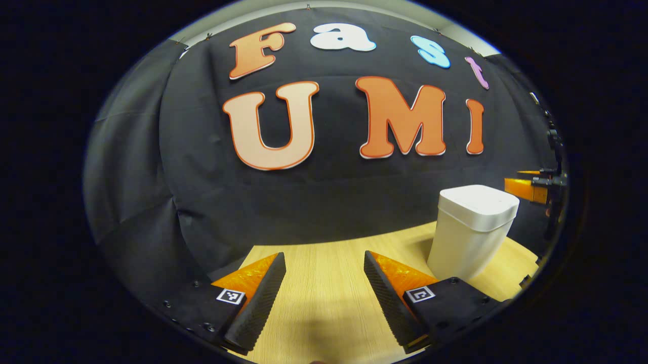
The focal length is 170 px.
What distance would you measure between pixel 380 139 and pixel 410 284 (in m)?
0.49

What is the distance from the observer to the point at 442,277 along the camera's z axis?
284 millimetres

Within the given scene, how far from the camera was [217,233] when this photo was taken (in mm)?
500

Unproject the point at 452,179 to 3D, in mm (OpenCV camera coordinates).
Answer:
(576, -26, 549)

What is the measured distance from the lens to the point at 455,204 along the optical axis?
279 millimetres

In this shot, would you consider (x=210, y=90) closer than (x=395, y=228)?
Yes

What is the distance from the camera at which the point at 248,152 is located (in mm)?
470

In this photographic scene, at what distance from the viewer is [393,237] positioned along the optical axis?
1.908 ft

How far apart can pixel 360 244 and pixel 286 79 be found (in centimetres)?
71.9

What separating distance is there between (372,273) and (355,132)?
1.502 feet

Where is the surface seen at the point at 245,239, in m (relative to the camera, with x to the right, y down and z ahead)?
(-0.314, 0.254, 0.566)

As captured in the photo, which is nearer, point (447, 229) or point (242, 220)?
point (447, 229)

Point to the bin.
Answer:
[473,227]

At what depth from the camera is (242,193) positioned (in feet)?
1.68

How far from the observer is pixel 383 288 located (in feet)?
0.28

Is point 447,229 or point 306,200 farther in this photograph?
point 306,200

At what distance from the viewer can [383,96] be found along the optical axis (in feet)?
1.44

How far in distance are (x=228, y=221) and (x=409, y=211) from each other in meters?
0.71
